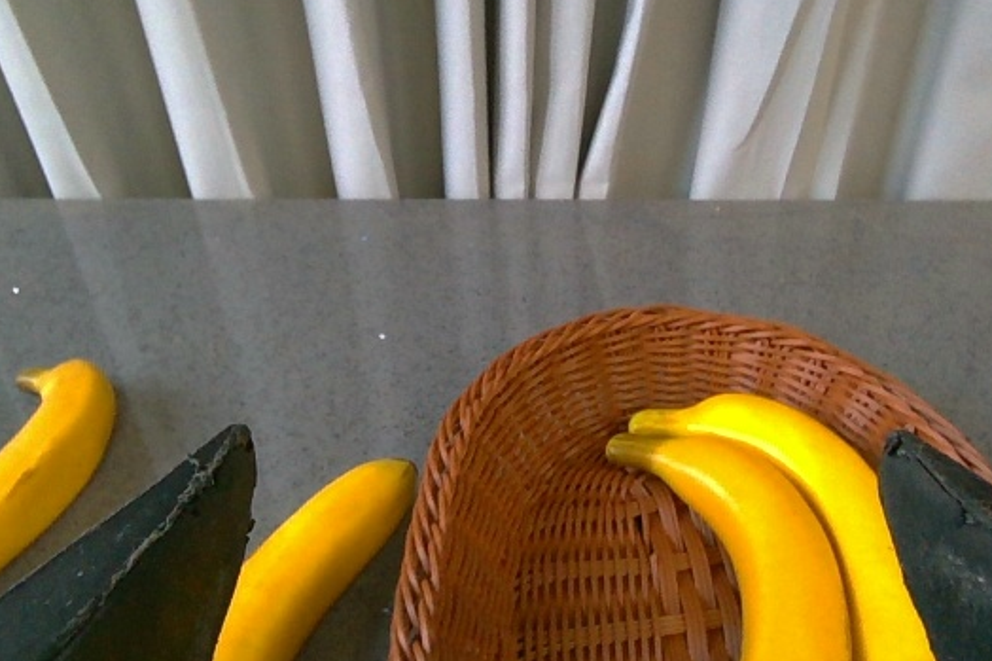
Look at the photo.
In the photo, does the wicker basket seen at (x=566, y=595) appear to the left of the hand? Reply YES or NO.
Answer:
NO
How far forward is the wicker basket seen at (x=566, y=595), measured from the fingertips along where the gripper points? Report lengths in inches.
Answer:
5.5 in
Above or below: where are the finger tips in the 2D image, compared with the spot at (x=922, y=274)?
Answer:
below
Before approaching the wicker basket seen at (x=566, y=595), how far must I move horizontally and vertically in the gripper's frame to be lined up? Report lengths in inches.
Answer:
right 0.7 in, down 8.3 in
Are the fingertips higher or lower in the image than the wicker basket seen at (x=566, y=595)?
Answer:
higher
